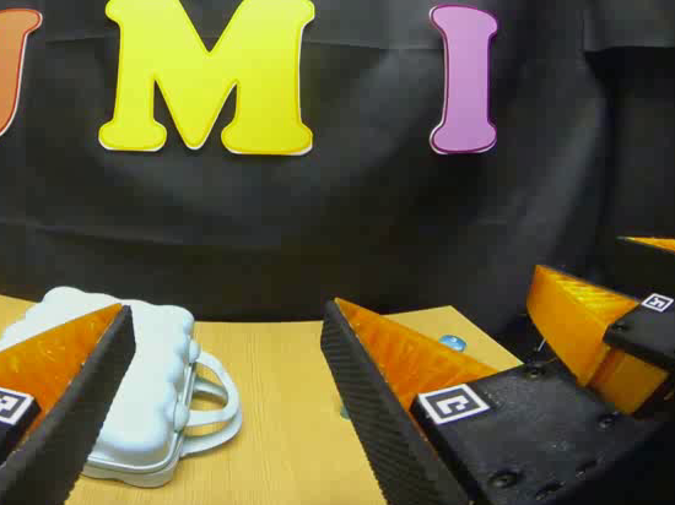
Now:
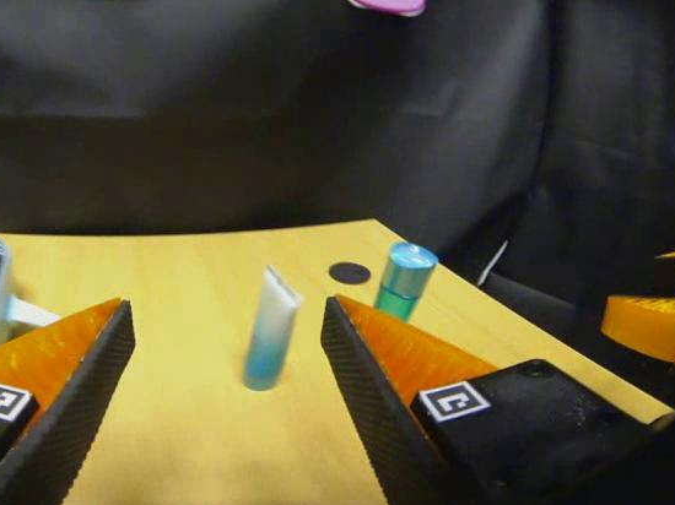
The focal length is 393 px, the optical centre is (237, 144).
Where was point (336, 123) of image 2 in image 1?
[422, 240]
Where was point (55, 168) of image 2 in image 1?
[219, 278]
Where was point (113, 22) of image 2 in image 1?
[263, 179]
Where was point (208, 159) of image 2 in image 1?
[328, 271]
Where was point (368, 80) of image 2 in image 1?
[447, 206]
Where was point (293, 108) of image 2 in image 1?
[390, 233]
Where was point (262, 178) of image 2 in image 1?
[365, 282]
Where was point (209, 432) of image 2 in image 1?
[323, 443]
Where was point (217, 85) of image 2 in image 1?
[337, 220]
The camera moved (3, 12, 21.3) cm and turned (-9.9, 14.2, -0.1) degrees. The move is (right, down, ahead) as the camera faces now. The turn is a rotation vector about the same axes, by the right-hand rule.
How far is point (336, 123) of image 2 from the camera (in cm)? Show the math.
Same point in image 1: (422, 240)
Lens distortion: too large to triangulate
Depth ≈ 56.2 cm
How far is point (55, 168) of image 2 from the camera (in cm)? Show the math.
Same point in image 1: (219, 278)
Lens distortion: too large to triangulate
Depth ≈ 46.1 cm
